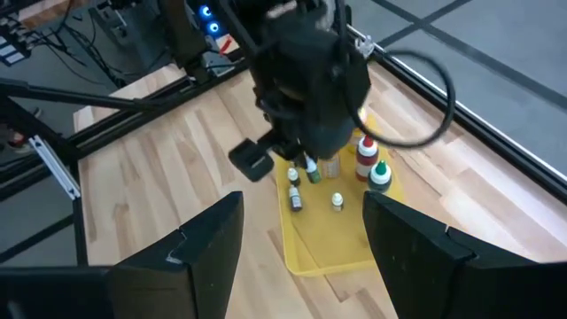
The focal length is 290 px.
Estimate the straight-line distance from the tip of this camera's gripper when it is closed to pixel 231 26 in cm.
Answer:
18.7

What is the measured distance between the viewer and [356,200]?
49.3 centimetres

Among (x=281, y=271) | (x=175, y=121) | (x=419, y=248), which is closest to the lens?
(x=419, y=248)

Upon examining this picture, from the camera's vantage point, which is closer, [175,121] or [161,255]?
[161,255]

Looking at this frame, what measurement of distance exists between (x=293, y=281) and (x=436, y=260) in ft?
1.351

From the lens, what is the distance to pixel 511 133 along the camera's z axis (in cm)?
140.3

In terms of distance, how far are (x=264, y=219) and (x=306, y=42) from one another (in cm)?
35.2

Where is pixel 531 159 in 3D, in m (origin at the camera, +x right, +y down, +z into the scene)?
(0.400, 0.003, 0.456)

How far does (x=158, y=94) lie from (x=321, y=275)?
58.4cm

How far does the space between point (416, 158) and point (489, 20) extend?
6.451ft

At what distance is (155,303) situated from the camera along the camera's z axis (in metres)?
0.043

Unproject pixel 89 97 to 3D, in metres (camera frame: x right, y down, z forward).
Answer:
(-0.408, -0.126, 0.605)

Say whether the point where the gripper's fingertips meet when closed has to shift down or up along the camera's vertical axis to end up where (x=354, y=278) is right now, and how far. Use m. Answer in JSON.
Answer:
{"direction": "down", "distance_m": 0.163}

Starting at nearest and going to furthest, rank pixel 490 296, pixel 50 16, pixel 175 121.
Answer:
pixel 490 296 → pixel 175 121 → pixel 50 16

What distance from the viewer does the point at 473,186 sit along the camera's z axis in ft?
1.528

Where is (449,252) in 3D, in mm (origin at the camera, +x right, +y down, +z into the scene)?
(38, 21, 64)

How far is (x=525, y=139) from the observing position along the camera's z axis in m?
1.372

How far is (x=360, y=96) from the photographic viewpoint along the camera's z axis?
0.830ft

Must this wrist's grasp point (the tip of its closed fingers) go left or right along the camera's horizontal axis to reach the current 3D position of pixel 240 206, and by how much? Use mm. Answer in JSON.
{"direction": "left", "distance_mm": 24}

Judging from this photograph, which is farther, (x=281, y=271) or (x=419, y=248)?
(x=281, y=271)

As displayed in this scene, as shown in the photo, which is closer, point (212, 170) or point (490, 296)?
point (490, 296)

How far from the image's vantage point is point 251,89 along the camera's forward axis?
69.9 cm

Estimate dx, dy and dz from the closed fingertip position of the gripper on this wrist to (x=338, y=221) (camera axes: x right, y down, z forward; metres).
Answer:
(0.085, 0.088, 0.371)

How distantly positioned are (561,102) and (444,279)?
197.2cm

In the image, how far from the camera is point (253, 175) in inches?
12.97

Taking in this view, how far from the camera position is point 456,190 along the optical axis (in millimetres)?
467

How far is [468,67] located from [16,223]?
2866 mm
